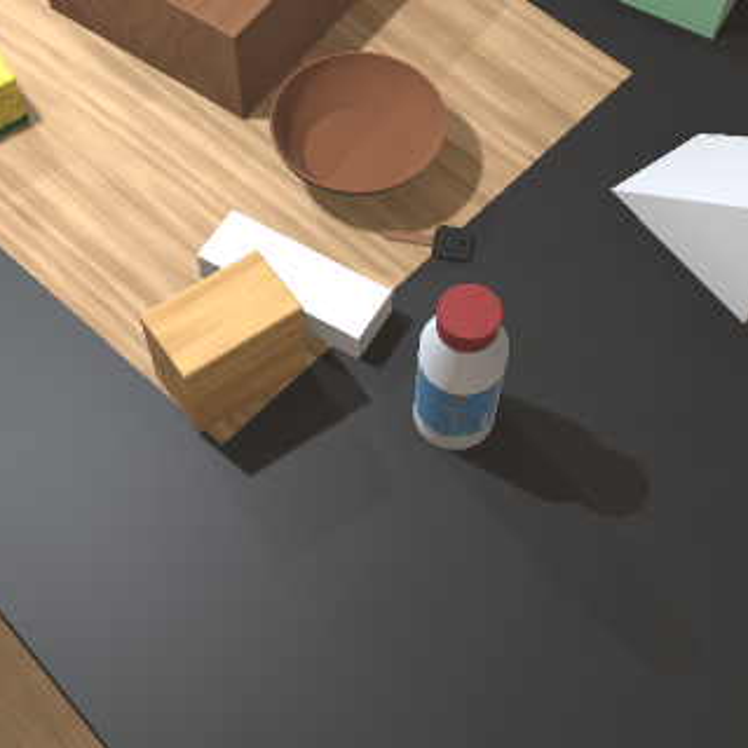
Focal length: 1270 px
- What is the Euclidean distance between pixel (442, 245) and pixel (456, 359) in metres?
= 0.146
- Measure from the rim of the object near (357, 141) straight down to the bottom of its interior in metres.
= 0.027
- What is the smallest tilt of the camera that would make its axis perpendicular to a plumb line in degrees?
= 61
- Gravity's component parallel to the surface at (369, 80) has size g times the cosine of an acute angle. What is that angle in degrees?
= 35
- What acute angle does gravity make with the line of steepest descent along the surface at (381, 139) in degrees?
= 90
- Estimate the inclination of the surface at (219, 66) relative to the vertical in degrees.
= 0
